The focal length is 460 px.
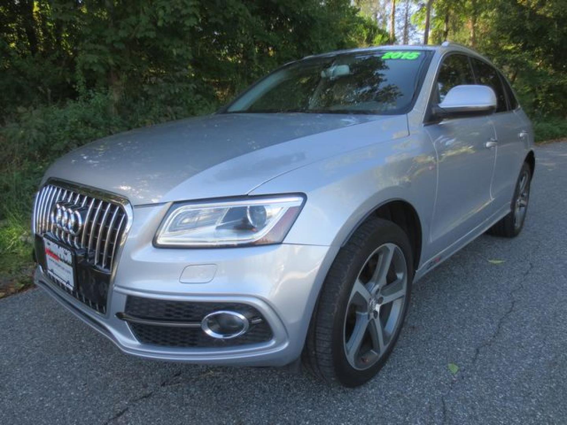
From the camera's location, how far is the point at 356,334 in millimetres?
2070

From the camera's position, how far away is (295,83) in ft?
10.6

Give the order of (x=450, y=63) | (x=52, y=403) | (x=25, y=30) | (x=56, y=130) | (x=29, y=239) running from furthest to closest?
(x=25, y=30) > (x=56, y=130) > (x=29, y=239) > (x=450, y=63) > (x=52, y=403)

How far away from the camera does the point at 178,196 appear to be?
1.72m

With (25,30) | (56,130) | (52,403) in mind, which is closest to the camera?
(52,403)

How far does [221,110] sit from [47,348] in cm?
201

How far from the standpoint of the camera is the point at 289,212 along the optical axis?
66.6 inches

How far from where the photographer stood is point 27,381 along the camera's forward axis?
223 cm

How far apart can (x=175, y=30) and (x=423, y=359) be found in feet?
19.4

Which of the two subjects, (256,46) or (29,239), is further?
(256,46)

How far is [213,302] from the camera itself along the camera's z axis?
64.7 inches

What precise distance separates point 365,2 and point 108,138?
21.5 metres

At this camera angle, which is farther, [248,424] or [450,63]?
[450,63]

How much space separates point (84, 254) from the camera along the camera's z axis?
1890mm

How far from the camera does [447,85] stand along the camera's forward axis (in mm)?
2975

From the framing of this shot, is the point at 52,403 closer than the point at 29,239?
Yes

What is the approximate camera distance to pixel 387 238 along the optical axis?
2.06 m

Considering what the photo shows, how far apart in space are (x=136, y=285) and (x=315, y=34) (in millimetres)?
7651

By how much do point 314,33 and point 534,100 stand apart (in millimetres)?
11838

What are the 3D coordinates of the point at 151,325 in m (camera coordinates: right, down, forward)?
(-0.50, 0.43, 1.73)

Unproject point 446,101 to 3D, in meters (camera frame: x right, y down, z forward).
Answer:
(0.90, -0.62, 2.55)

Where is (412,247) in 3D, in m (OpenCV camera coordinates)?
(0.70, 0.19, 2.48)

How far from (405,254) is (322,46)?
7.11 metres
